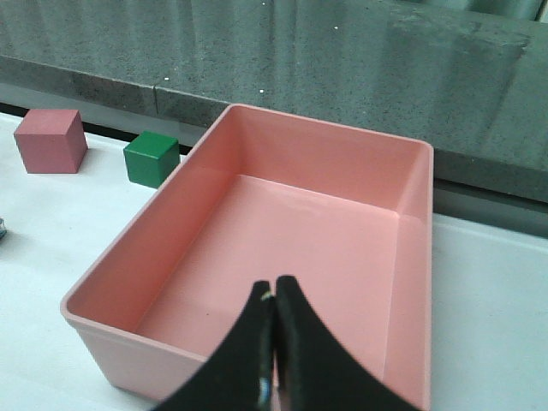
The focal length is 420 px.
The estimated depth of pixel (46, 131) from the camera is 51.3 centimetres.
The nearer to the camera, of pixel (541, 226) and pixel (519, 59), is pixel (541, 226).
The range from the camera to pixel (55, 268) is 43.0 centimetres.
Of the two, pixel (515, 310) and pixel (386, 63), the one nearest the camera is pixel (515, 310).
